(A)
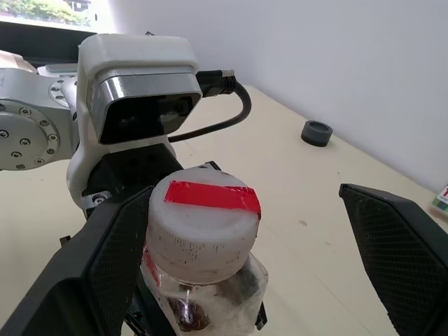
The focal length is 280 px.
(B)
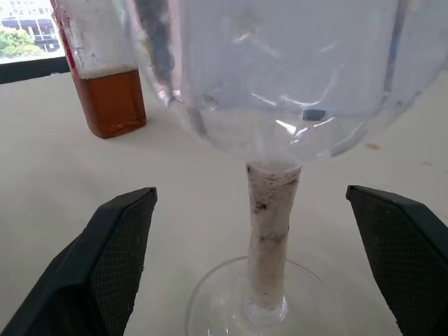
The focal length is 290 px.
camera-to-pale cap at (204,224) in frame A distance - 3.6 inches
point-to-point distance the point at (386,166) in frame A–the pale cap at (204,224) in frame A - 24.6 inches
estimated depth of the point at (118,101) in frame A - 3.9 inches
